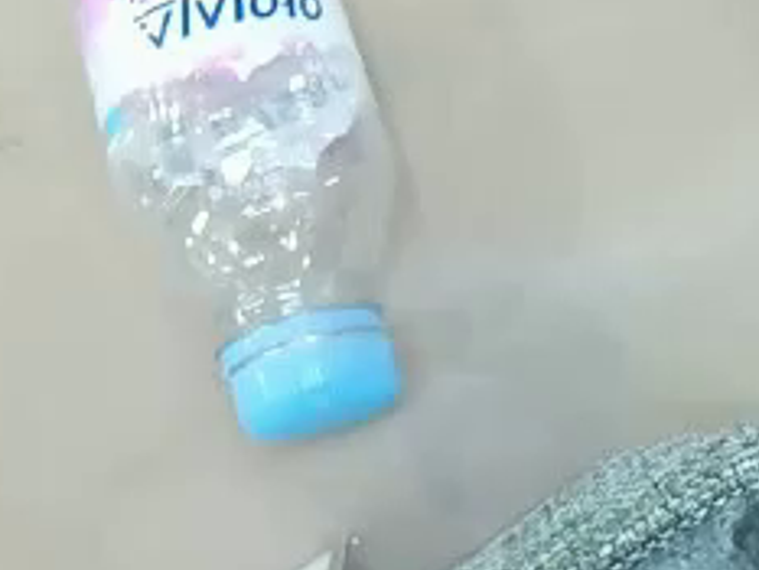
In the real world, how wide is the blue cap?
2.2 cm

Can you estimate how long the blue cap is?
(A) 3.2 cm
(B) 1.5 cm
A

What's the length of the vector from the plastic bottle @ (242,128) to the blue cap @ (314,372)?
(A) 9.0 cm
(B) 1.4 cm
(C) 2.6 cm
(D) 4.9 cm
D

